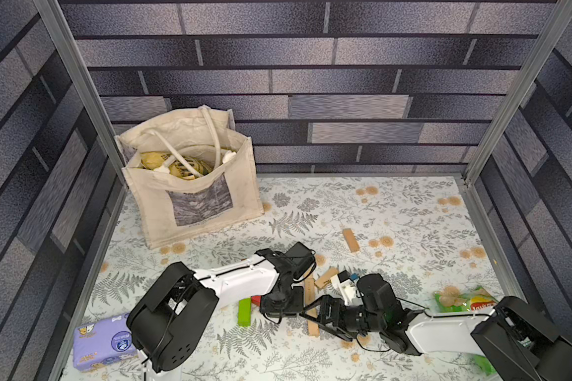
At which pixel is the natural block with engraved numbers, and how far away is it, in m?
(310, 287), 0.961 m
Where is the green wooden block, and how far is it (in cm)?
(245, 305), 91.4 cm
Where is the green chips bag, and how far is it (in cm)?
(449, 299), 88.0 cm
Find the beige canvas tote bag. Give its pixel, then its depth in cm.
(188, 171), 91.2 cm
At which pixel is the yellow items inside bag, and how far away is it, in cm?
(151, 160), 92.3 cm
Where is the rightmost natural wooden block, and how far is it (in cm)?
(350, 238), 107.2 cm
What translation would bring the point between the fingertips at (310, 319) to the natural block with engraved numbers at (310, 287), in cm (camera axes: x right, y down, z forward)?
0.9, -5.6, 9.1
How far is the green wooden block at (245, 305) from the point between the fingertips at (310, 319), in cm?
16.9
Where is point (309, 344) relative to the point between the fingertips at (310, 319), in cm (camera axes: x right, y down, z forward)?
-0.2, 6.3, 0.6
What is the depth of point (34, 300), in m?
0.811
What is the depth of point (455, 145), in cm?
118.9
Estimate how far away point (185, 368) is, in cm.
84.2
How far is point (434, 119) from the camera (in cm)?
110.8
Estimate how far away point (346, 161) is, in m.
1.242
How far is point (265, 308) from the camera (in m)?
0.834
